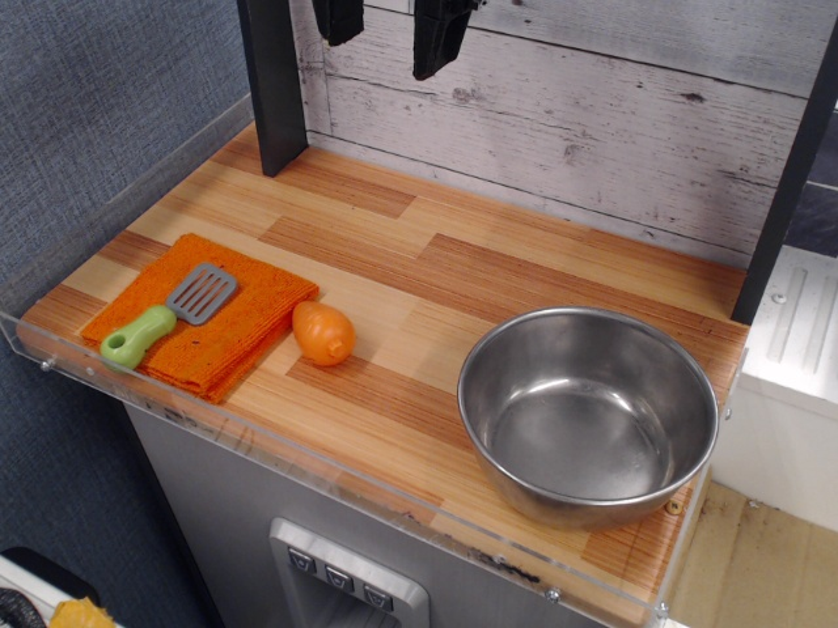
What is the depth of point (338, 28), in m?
0.40
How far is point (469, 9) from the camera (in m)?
0.35
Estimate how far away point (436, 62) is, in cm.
37.2
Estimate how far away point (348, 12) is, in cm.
40.3
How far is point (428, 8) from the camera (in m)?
0.35
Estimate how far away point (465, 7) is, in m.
0.35
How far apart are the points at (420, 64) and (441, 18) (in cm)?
2.7
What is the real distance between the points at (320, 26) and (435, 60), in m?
0.07
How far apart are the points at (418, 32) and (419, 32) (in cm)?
0.1
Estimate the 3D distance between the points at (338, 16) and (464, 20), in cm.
6.7
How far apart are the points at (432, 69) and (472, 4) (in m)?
0.04
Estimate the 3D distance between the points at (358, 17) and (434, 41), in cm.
6.9
